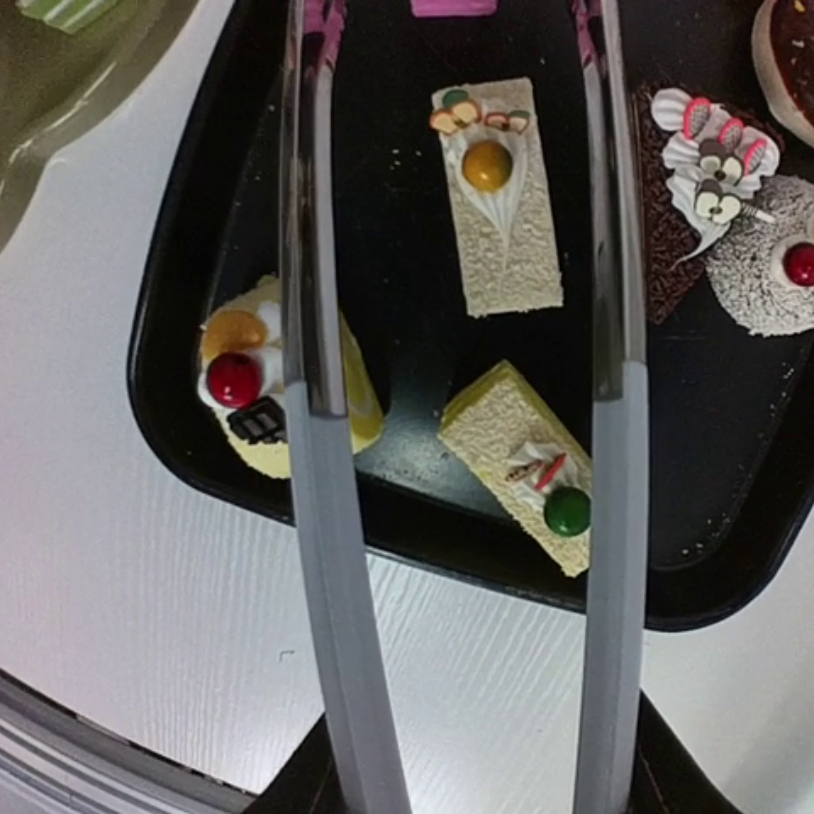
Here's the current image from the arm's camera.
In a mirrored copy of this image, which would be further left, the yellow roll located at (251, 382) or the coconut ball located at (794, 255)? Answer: The coconut ball.
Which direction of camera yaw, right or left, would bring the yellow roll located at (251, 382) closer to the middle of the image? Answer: Left.
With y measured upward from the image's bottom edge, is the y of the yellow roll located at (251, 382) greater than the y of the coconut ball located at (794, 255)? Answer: No.
